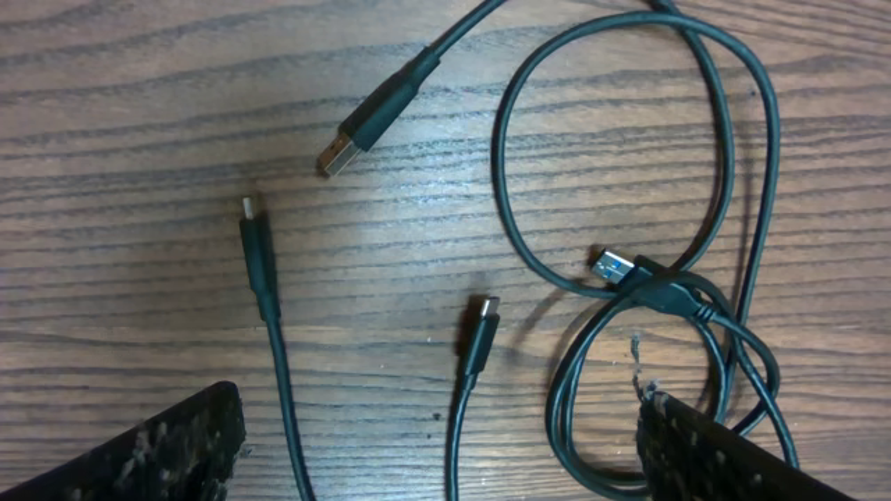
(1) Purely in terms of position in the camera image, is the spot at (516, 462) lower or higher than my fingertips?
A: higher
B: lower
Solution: B
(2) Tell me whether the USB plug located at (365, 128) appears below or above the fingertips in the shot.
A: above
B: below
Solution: A
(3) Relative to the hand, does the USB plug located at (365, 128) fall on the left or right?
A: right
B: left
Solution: B
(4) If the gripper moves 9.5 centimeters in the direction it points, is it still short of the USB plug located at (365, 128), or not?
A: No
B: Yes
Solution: A
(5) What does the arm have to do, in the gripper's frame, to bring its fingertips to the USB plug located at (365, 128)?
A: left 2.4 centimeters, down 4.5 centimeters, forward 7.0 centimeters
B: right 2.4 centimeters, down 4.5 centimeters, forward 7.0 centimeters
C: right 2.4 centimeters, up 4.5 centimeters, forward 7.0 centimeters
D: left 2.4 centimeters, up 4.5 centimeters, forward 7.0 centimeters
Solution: D
